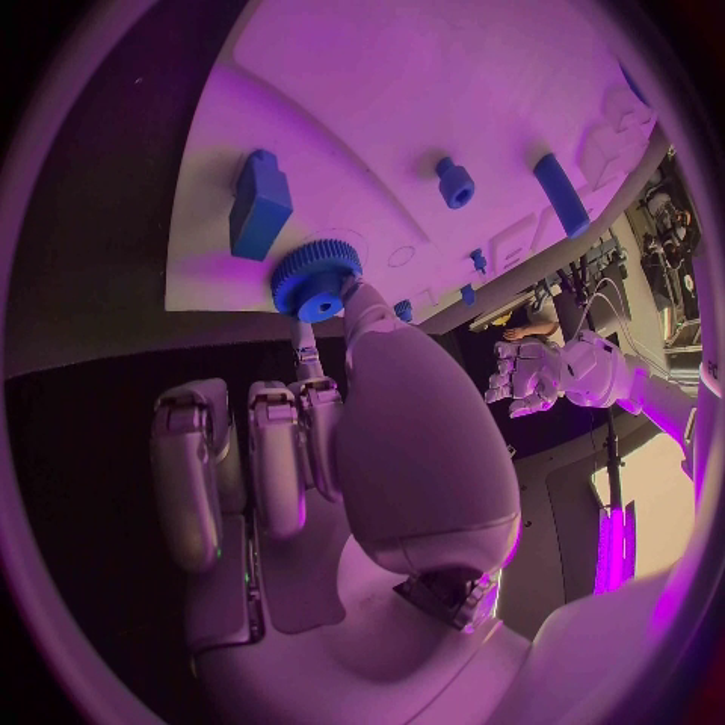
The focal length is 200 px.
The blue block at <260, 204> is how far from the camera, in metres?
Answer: ~0.046 metres
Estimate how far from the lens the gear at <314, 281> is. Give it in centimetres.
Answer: ~11.6 centimetres
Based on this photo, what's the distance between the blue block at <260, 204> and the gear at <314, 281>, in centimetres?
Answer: ~7.0 centimetres
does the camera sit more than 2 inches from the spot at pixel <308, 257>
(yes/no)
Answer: yes
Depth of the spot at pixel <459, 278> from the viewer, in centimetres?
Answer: ~24.2 centimetres
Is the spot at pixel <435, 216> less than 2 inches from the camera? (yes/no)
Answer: no
